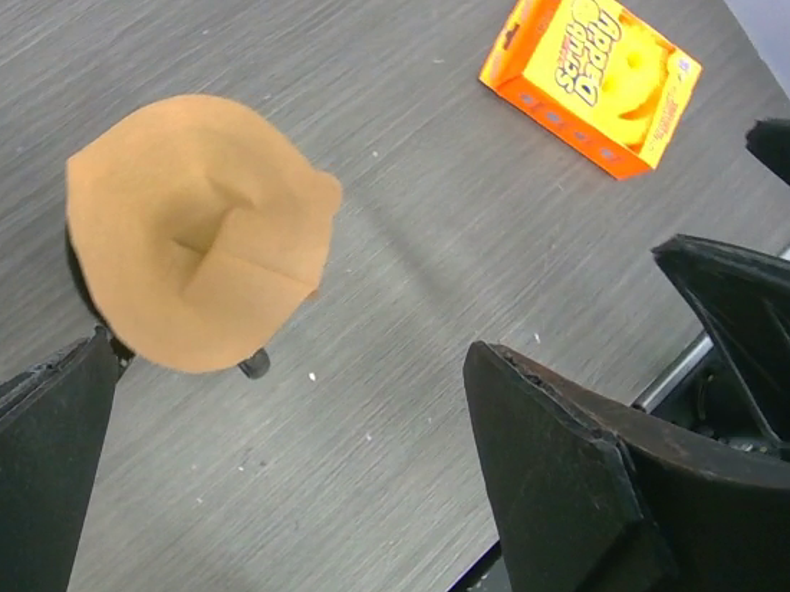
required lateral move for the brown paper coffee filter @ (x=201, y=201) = Left
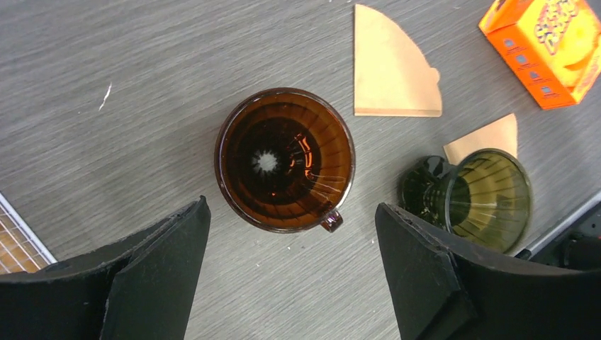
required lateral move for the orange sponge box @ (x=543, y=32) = Right
